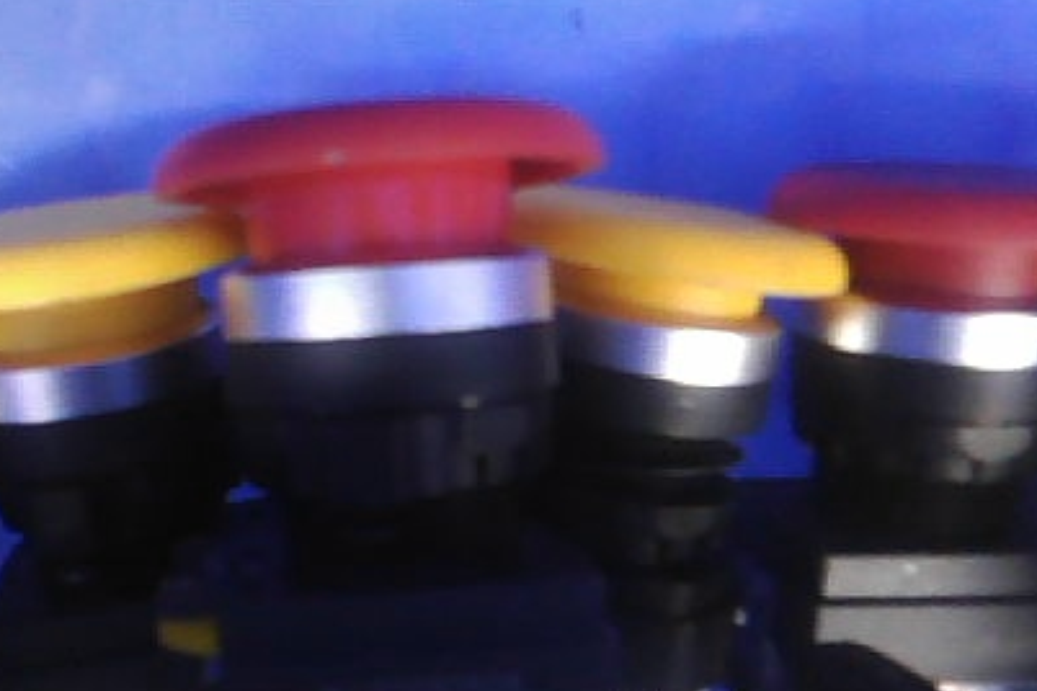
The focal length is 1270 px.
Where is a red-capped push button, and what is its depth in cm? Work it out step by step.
Position in the image: (408, 179)
Edge pixels: (167, 198), (596, 167)
Apparent size = sqrt((596 - 167)**2 + (198 - 167)**2) = 430 px
True size ~ 3.4 cm
Depth = focal length * true size / apparent size = 1270 * 3.4 / 430 = 10.0 cm
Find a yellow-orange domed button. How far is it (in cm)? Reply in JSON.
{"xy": [63, 282], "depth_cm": 10.8}
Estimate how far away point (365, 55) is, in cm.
14.8
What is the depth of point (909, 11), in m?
0.15
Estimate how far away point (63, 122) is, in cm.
14.5
